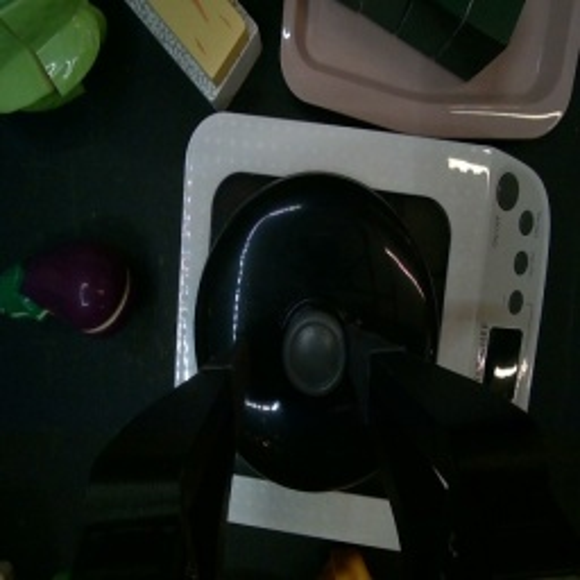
- sensor-to-point (395, 184) distance (millimeters): 165
- depth of point (418, 75) (millimeters): 187
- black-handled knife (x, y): black-handled knife not found
